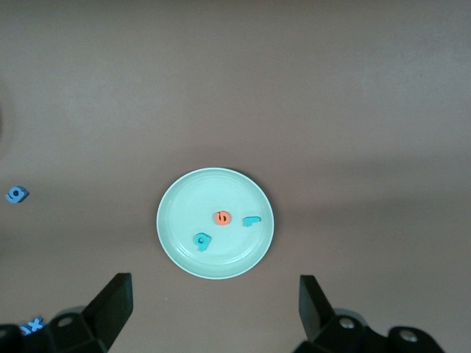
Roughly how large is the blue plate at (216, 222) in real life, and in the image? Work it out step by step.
Real span ≈ 19.8 cm
Opposite edges: (157, 223), (274, 223)
Apparent span = 274 − 157 = 117 px
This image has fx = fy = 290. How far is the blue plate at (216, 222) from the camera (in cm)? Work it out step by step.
Depth = focal length × real span ÷ apparent span = 290 × 19.8 ÷ 117 = 49.1 cm
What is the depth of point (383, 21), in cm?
43.2
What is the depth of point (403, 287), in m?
0.52
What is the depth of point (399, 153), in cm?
46.9
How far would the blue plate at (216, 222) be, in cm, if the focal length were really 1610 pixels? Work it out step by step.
Depth = focal length × real span ÷ apparent span = 1610 × 19.8 ÷ 117 = 272.5 cm
